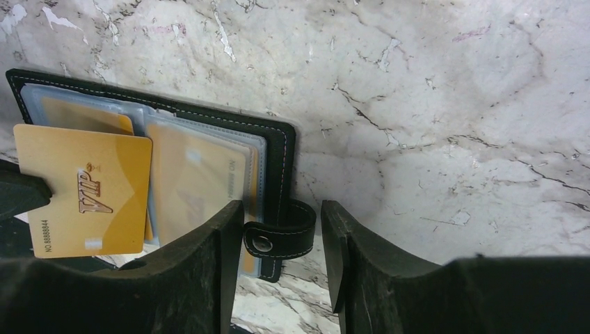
If the camera stays put, does the gold credit card at (83, 188) need to go right or left to end up horizontally centred? Return JSON. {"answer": "right"}
To put the gold credit card at (83, 188) where the open card holder at (275, 149) is, should it go right or left in the photo? Return JSON. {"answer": "right"}
